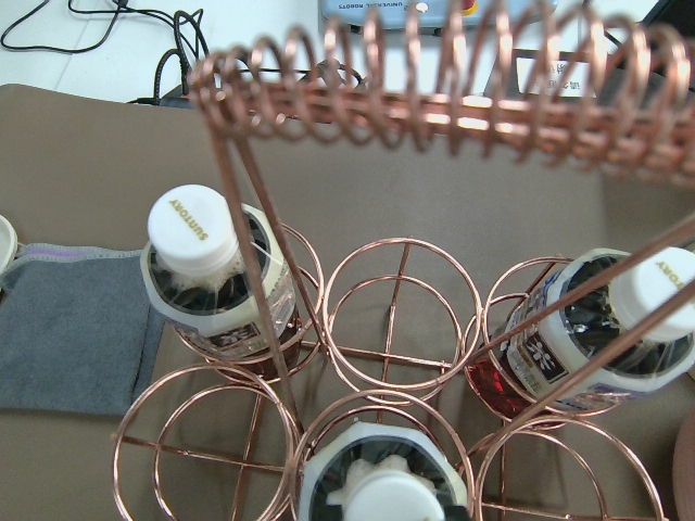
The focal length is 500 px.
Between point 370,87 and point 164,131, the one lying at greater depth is point 164,131.
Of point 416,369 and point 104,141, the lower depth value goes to point 416,369.
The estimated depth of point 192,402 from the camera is 13.0 inches.
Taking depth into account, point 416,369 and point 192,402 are 6.2 inches apart.
